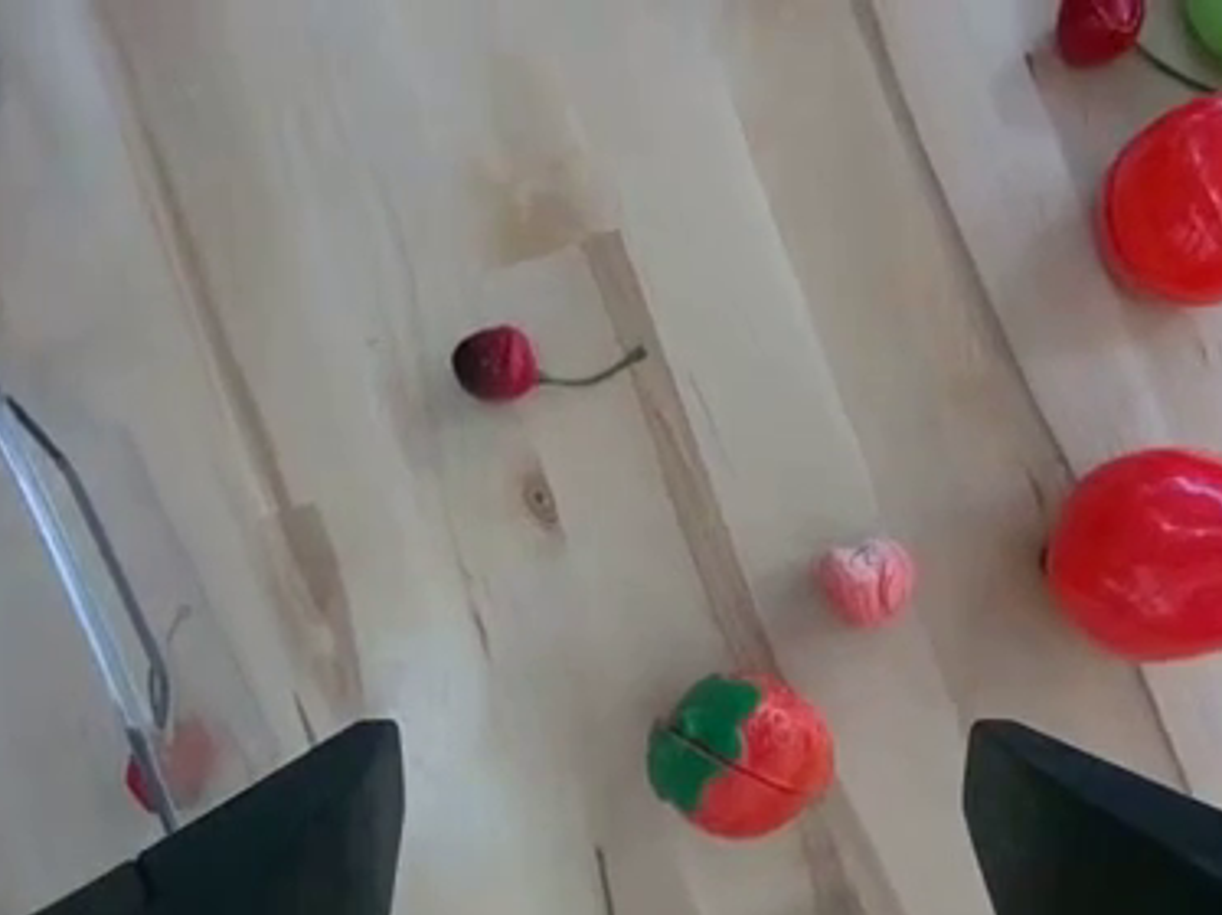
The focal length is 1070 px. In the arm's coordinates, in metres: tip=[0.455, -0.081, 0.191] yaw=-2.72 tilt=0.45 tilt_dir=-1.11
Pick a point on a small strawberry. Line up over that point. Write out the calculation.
Small strawberry: pixel (746, 753)
Going straight down, the gripper lands at: (663, 715)
Gap right in the picture ≈ 0.019 m
Gap up in the picture ≈ -0.009 m
Picture right, in the arm's axes = (cos(yaw), sin(yaw)) = (cos(-2.72), sin(-2.72)) = (-0.912, -0.409)
Picture up, in the arm's axes = (-sin(yaw), cos(yaw)) = (0.409, -0.912)
Move = gap right · picture right + gap up · picture up = 0.019 · (-0.912, -0.409) + (-0.009) · (0.409, -0.912) = (-0.021, 0.000) m
New position = tip + move = (0.455, -0.081) + (-0.021, 0.000) = (0.434, -0.081) m
Length of the move = √((-0.021)² + 0.000²) = 0.021 m
Lined up before the move (within 0.02 m)? 0.021 ≥ 0.02, so no
